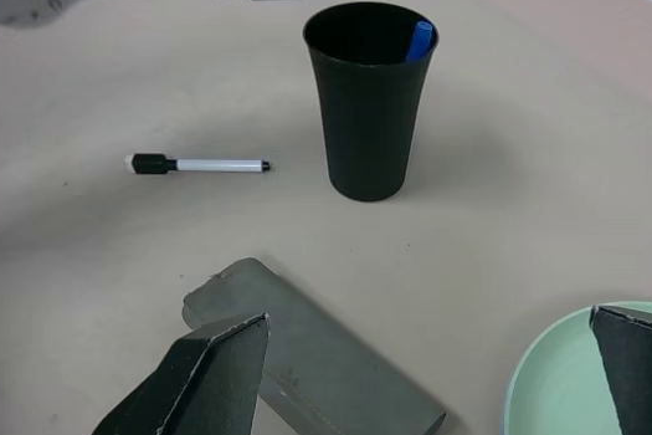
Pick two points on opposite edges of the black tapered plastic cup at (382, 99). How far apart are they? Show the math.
True span ≈ 12.3 cm
Opposite edges: (365, 3), (398, 189)
Span in the image = √((398 − 365)² + (189 − 3)²) = 189 px
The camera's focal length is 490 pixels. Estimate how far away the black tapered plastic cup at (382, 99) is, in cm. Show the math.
Depth = focal length × true span ÷ span in the image = 490 × 12.3 ÷ 189 = 31.9 cm
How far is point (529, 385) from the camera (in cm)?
26.4
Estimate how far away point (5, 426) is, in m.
0.25
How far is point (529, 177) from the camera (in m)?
0.39
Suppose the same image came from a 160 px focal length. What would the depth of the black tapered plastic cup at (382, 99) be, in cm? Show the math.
Depth = focal length × true span ÷ span in the image = 160 × 12.3 ÷ 189 = 10.4 cm
